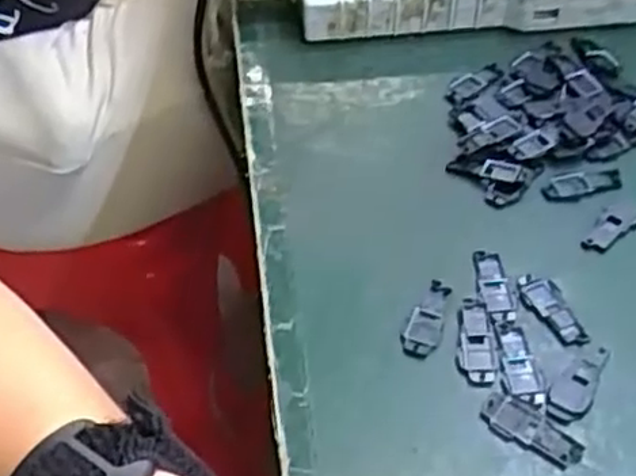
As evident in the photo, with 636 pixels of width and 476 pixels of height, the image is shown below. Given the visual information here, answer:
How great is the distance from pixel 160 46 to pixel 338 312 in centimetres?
37.7

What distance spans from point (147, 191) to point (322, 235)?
36.6 cm

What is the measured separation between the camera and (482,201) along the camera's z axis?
0.437 meters

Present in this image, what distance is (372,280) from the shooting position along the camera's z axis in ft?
1.324

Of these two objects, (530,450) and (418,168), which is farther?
(418,168)

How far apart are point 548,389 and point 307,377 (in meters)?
0.098

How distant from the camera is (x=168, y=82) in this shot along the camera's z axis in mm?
678

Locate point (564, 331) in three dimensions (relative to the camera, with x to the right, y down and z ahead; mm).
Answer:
(105, 40, 383)

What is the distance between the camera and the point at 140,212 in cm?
77.2

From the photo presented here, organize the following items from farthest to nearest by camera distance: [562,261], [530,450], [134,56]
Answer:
[134,56] > [562,261] > [530,450]

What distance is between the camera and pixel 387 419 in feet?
1.175

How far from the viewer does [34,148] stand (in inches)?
25.86

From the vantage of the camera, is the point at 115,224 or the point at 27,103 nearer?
the point at 27,103

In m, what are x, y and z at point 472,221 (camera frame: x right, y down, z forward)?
(0.073, -0.008, 0.426)

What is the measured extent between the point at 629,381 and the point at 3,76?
19.39 inches

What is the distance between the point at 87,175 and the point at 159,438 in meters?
0.486

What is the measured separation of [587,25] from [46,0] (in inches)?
15.90

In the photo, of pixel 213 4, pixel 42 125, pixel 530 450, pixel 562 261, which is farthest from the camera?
pixel 42 125

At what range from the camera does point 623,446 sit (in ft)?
1.144

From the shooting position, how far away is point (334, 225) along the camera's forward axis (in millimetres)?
429

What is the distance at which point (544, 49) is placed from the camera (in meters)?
0.510

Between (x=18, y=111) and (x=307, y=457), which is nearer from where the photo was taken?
(x=307, y=457)

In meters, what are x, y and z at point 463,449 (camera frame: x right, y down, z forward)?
(0.056, 0.082, 0.348)
